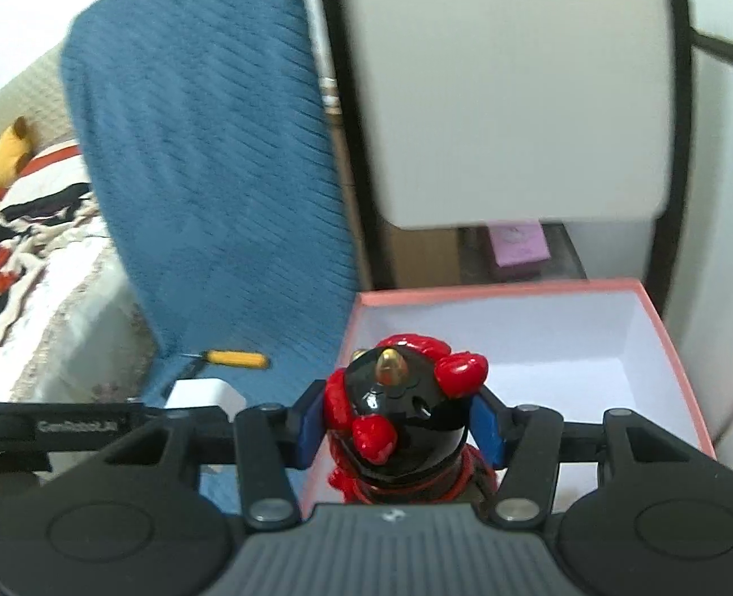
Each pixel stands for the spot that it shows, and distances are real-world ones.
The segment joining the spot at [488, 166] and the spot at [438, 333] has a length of 17.3 centimetres.
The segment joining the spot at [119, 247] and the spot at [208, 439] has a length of 51.4 centimetres.
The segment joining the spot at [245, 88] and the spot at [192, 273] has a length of 23.8 centimetres.
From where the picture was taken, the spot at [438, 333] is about 42.0 centimetres away.
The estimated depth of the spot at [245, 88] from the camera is 34.3 centimetres.
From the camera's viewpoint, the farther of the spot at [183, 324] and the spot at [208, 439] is the spot at [183, 324].
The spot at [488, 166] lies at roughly 35.4 centimetres from the camera.
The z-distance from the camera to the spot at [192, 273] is 48.4 centimetres.
